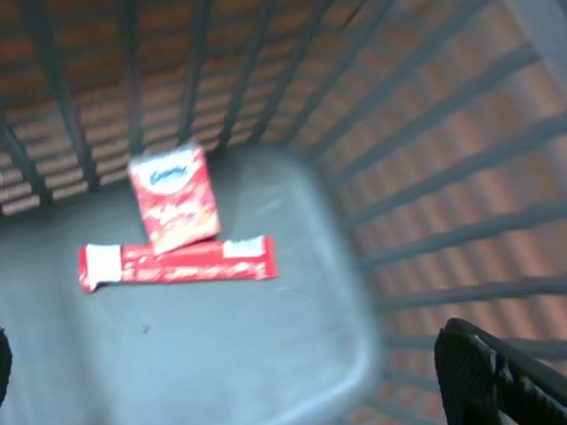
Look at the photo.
- How far forward of the tool tip is the red stick pack at (221,258), along the tool axis? Roughly is fine. Don't use digits.
- Two hundred sixteen millimetres.
- Is the pointing axis of your fingers within 50 millimetres of the red stick pack at (221,258)?
- No.
